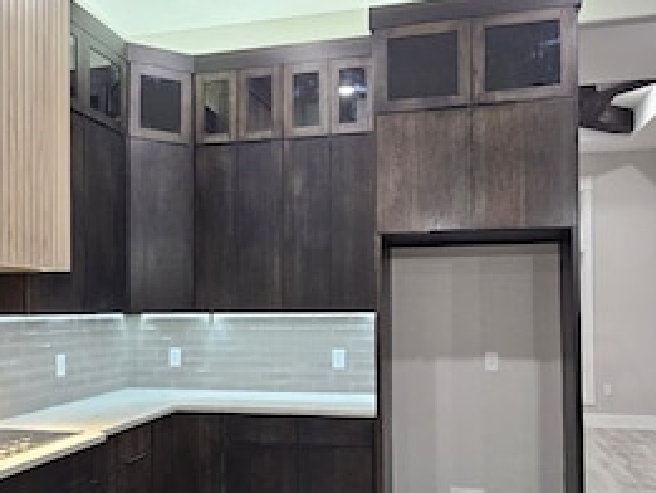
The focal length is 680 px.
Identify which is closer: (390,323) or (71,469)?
(71,469)

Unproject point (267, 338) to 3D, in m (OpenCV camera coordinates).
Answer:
(-0.38, 0.57, 4.08)

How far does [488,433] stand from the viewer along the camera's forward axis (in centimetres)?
382

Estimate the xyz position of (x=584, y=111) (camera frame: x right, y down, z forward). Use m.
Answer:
(2.37, -1.23, 6.63)

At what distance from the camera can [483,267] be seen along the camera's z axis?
3.89 meters

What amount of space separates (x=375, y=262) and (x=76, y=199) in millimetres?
1536

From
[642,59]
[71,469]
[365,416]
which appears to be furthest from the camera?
[642,59]

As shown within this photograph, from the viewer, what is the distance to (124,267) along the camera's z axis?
3591mm

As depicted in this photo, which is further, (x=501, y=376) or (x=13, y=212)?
(x=501, y=376)

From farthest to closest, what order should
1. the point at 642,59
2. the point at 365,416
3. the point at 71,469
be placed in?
the point at 642,59
the point at 365,416
the point at 71,469

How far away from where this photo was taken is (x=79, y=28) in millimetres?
3272

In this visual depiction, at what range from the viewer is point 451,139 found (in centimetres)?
350

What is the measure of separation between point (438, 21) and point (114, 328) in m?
2.50

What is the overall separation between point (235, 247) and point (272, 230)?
0.25m

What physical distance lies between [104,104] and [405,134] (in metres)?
1.55

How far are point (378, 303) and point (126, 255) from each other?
1.37 meters

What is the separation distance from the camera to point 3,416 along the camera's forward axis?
9.94 feet

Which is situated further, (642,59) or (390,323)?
(642,59)

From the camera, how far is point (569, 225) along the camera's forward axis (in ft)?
11.0

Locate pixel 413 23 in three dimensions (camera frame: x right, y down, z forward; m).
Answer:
(0.42, -1.11, 3.58)

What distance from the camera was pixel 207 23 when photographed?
4.44 meters

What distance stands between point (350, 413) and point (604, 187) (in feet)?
18.1

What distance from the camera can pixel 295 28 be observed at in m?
4.37
